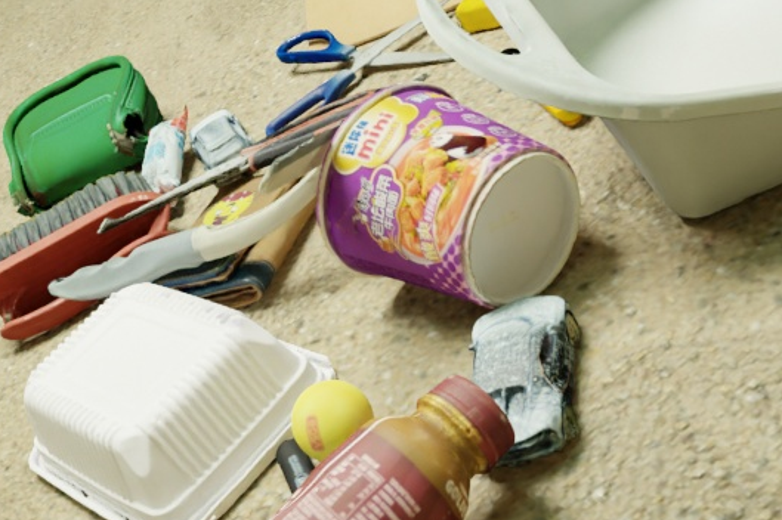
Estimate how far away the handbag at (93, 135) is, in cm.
108.9
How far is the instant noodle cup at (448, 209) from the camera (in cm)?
69.6
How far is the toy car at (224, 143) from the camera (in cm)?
98.9
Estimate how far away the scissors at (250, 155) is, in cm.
89.0
